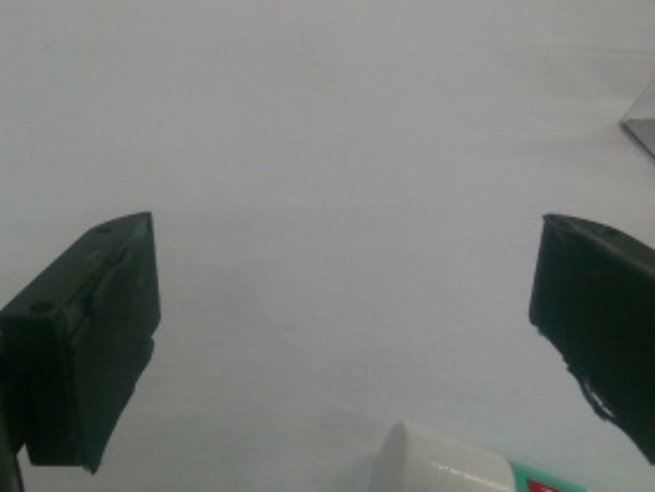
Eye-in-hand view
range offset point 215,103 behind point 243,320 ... 6 cm
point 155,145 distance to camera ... 19 cm
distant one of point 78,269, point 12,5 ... point 12,5
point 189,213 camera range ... 18 cm
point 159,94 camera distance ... 21 cm
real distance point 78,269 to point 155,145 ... 13 cm
